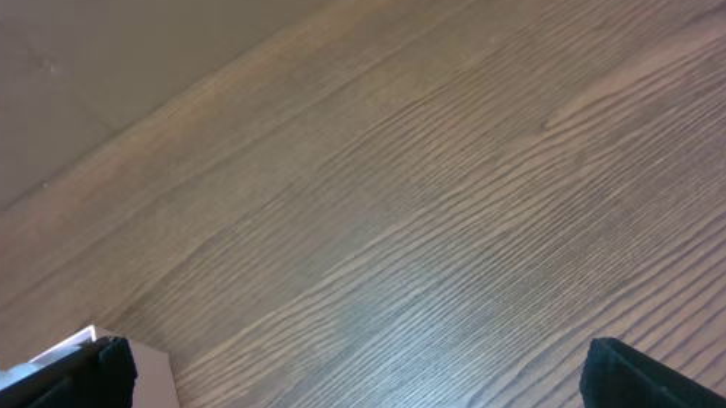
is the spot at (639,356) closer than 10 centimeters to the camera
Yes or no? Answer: yes
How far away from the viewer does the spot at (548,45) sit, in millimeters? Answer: Somewhere near 536 millimeters.
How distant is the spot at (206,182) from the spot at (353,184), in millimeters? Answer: Looks like 188 millimeters.
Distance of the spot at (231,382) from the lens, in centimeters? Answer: 43.4 centimeters, roughly.
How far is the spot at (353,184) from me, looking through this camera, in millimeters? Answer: Close to 510 millimeters.
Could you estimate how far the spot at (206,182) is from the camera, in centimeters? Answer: About 56.6 centimeters from the camera.
